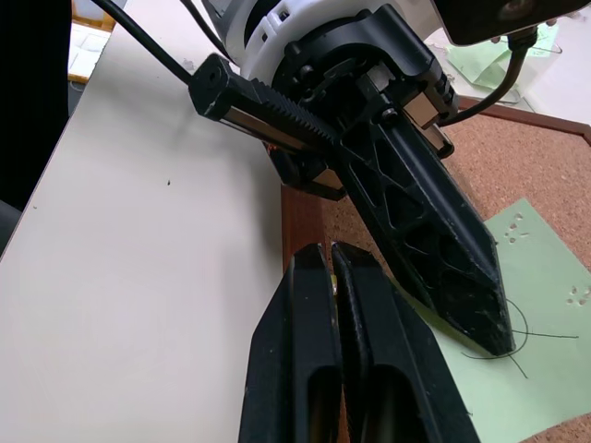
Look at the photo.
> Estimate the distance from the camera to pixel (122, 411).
11.9 centimeters or so.
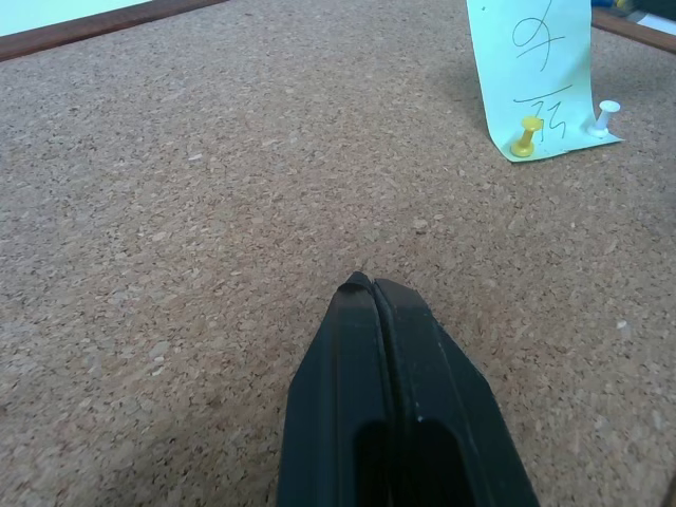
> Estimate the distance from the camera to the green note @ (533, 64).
15.2 centimeters or so.
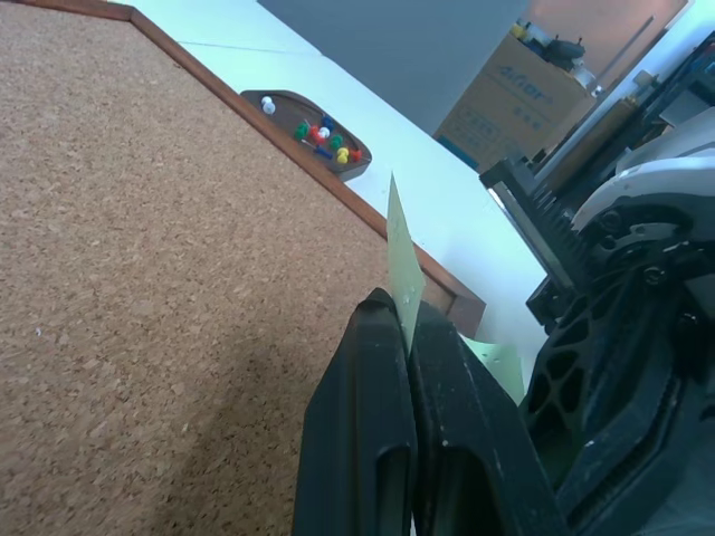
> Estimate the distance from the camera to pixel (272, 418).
12.5 centimeters or so.
